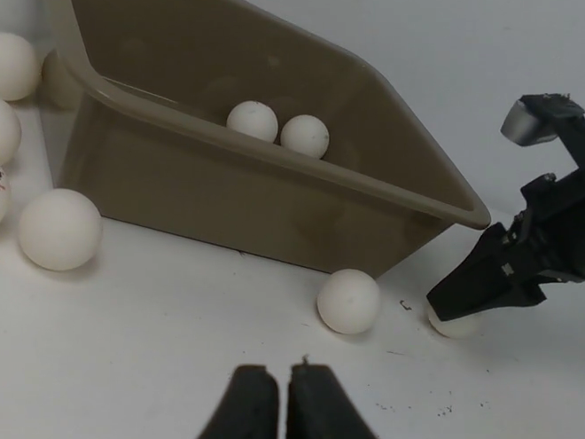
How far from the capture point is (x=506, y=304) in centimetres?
53.8

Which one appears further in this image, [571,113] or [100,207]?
[571,113]

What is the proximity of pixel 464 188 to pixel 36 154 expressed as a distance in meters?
0.291

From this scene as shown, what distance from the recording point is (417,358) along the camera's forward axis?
0.551 metres

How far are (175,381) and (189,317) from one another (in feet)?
0.172

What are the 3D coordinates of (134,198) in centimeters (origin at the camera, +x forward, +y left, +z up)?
(44.7, 8.9, 1.2)

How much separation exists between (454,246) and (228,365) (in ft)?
1.251

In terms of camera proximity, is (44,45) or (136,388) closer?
(136,388)

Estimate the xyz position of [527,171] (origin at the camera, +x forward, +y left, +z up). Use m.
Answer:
(0.848, -0.246, 0.050)

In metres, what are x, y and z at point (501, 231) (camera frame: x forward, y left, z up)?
(0.536, -0.138, -0.008)

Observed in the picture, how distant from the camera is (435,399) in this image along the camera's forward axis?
0.525 m

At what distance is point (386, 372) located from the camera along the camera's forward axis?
517 millimetres

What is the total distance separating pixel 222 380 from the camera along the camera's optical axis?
416 millimetres

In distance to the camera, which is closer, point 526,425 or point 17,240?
point 17,240

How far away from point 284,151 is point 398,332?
0.187 metres

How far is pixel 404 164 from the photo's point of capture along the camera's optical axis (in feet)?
2.035

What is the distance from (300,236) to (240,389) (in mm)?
407

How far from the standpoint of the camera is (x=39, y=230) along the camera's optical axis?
1.251 ft

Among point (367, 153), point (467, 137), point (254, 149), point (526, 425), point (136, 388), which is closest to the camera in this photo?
point (136, 388)

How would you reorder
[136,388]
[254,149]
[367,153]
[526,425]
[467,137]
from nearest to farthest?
[136,388], [254,149], [526,425], [367,153], [467,137]

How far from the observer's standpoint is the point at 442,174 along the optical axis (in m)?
0.587

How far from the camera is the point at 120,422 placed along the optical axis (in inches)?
13.94

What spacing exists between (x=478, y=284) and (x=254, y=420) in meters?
0.461
